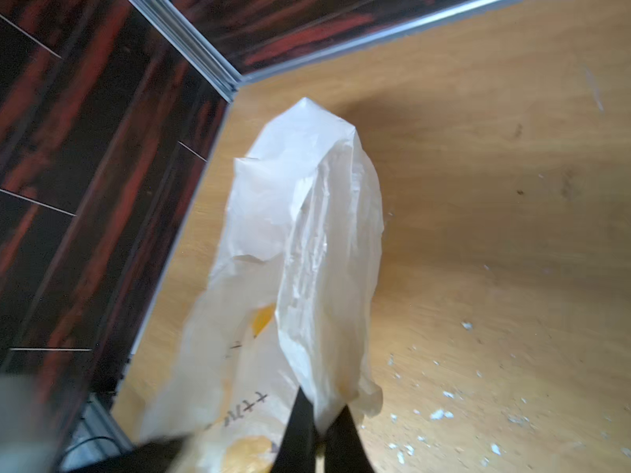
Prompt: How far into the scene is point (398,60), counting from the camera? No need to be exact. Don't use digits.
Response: forty-one centimetres

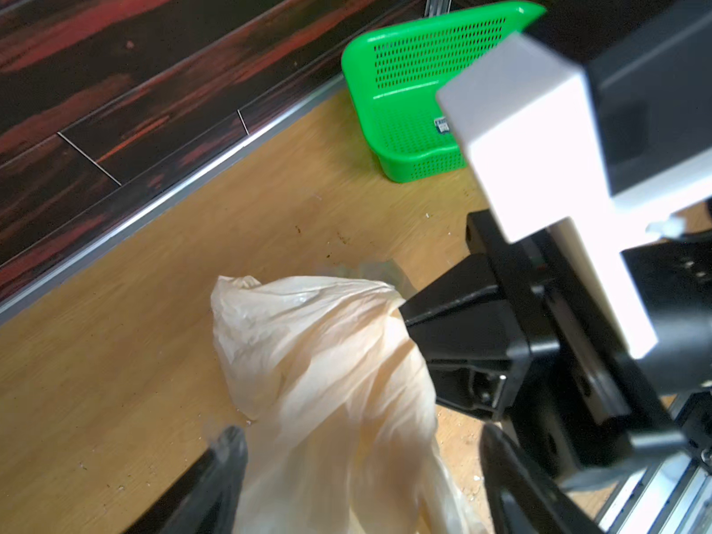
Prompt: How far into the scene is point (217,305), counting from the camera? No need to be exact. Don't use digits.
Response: fifteen centimetres

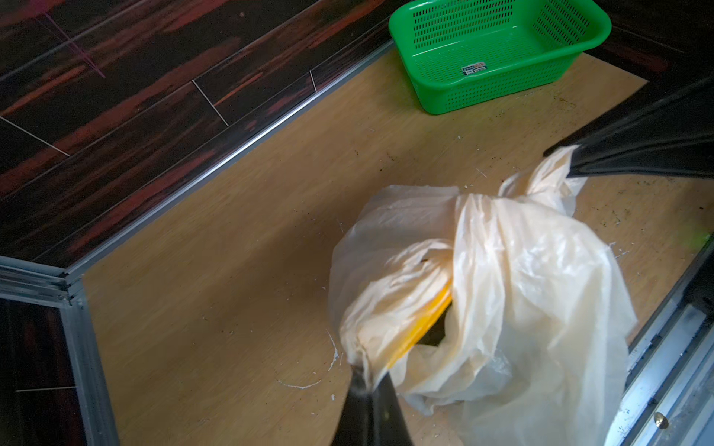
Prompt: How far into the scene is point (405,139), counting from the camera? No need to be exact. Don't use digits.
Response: fifty-two centimetres

